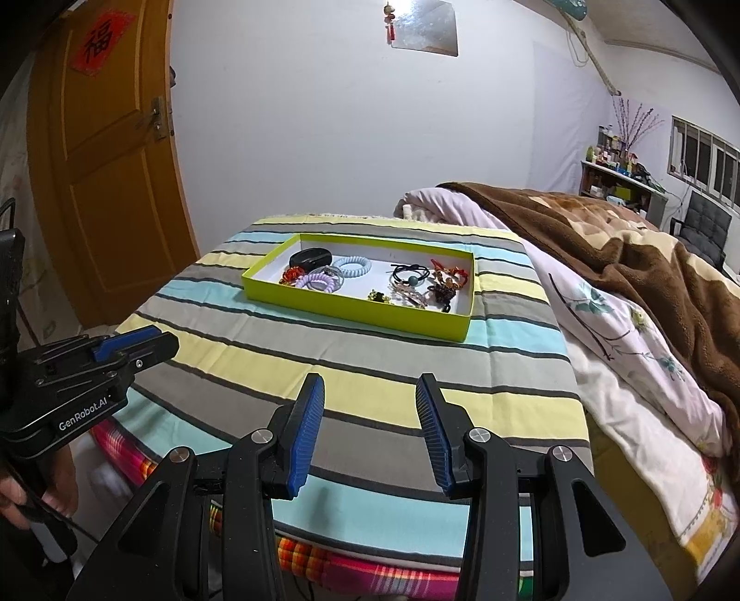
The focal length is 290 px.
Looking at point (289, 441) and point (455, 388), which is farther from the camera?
point (455, 388)

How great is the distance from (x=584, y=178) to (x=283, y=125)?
224.5 centimetres

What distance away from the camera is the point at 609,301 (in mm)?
375

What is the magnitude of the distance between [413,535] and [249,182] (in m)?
1.462

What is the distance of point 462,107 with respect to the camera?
121.9 centimetres

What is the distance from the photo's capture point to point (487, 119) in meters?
1.279

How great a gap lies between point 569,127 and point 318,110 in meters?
1.811

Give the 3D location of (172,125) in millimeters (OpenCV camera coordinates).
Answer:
(-735, -698, 709)

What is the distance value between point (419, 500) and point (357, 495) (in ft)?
0.135

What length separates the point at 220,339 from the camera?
0.945 ft

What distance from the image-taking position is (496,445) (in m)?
0.070

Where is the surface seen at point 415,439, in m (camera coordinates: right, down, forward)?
(0.035, 0.096, 0.193)

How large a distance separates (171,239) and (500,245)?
46.13 inches

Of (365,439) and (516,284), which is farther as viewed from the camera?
(516,284)

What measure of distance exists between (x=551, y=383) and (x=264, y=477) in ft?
0.837

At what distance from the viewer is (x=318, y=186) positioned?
1.322 metres

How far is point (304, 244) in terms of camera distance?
44.8cm

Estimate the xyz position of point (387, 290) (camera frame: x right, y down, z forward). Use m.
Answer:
(0.024, -0.025, 0.351)

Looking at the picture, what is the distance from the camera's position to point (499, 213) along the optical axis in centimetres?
66.1

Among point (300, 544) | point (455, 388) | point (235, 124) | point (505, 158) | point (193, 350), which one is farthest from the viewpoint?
point (505, 158)

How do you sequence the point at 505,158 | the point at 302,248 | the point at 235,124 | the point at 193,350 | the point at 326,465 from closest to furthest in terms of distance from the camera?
the point at 326,465, the point at 193,350, the point at 302,248, the point at 235,124, the point at 505,158

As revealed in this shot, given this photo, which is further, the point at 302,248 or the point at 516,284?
the point at 302,248

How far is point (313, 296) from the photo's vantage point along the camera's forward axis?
0.305 meters
